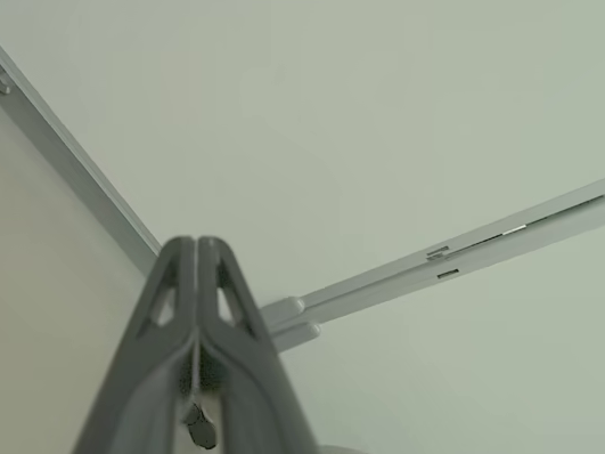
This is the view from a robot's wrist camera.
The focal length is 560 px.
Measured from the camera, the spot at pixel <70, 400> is 705 millimeters away.
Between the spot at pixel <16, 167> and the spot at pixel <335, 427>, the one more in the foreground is the spot at pixel <16, 167>.
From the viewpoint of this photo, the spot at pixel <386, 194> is 908 millimeters away.
